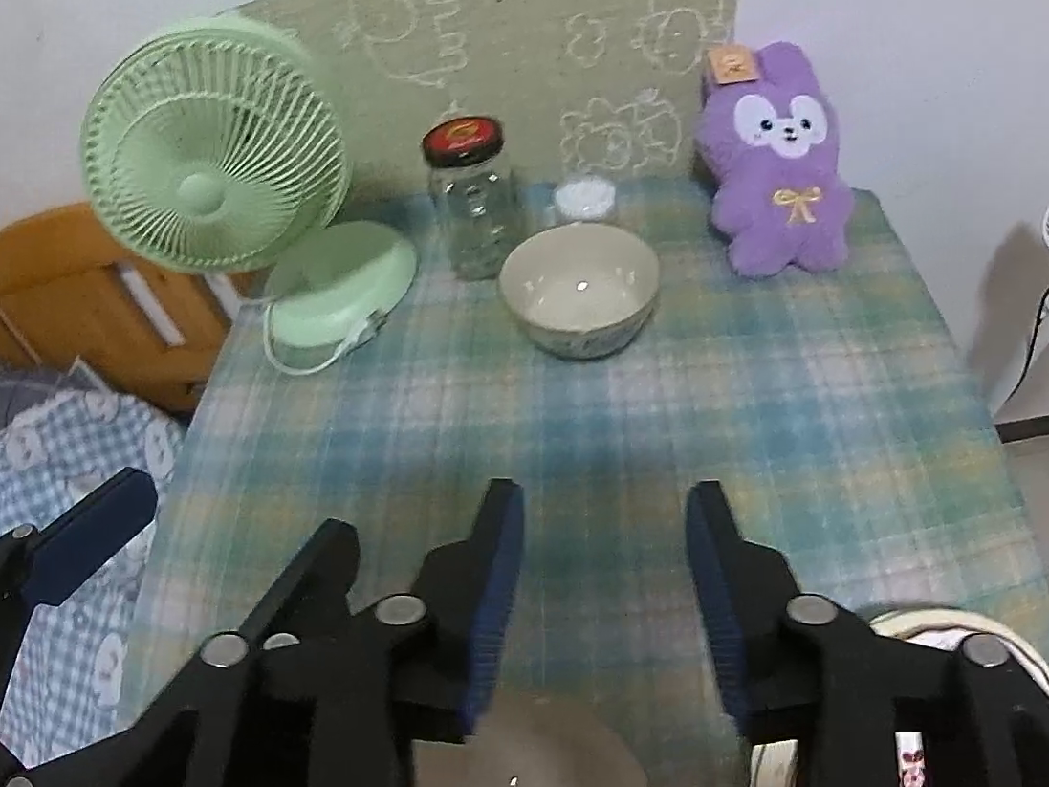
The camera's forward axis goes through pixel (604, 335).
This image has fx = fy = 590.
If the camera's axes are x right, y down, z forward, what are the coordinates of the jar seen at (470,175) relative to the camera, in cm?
(-10.8, -14.3, 46.1)
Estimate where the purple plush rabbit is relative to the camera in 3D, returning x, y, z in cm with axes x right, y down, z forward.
(14.5, -18.7, 47.8)
